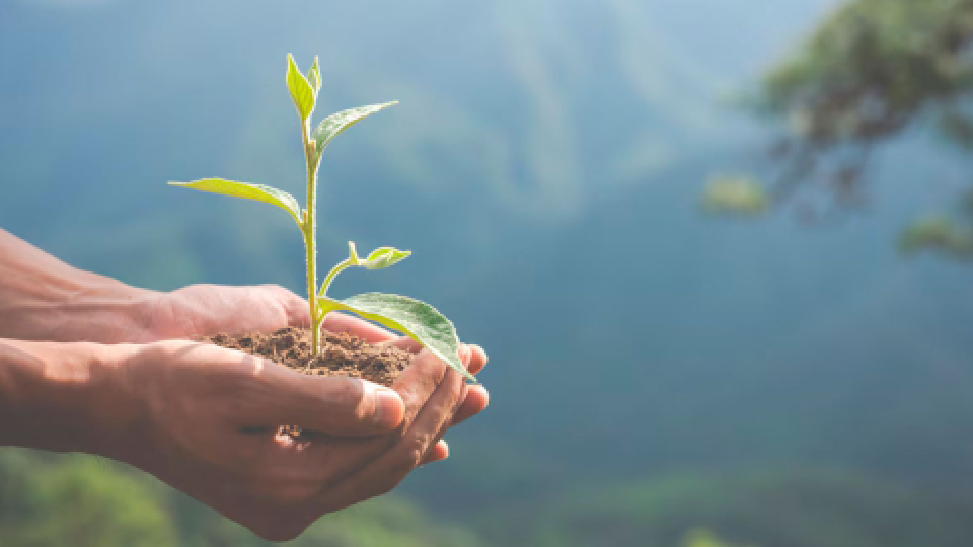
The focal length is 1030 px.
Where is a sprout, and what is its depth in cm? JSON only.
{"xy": [307, 221], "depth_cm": 45.2}
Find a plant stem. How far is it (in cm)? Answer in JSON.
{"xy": [311, 238], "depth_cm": 45.0}
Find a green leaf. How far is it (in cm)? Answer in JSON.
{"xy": [406, 323], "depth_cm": 41.5}
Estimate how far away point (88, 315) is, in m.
0.516
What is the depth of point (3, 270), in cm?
52.0
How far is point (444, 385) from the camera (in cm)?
44.4
